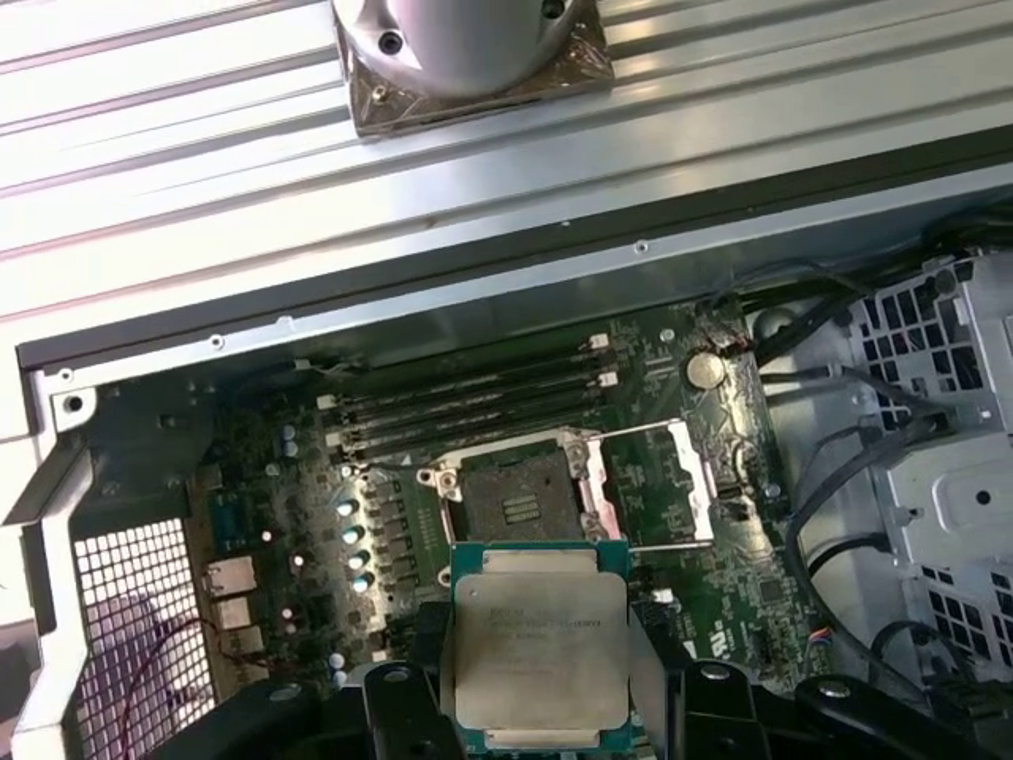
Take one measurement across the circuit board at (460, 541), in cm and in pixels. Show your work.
Actual size ≈ 28.4 cm
Opposite edges: (255, 575), (785, 489)
Size in pixels = √((785 - 255)² + (575 - 489)²) = 537 px
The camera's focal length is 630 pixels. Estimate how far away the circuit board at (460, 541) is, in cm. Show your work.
Distance from the camera = focal length × actual size / size in pixels = 630 × 28.4 / 537 = 33.3 cm
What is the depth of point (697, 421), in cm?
34.1
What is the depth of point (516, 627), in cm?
15.5
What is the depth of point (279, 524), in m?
0.341
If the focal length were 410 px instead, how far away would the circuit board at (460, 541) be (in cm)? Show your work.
Distance from the camera = focal length × actual size / size in pixels = 410 × 28.4 / 537 = 21.7 cm
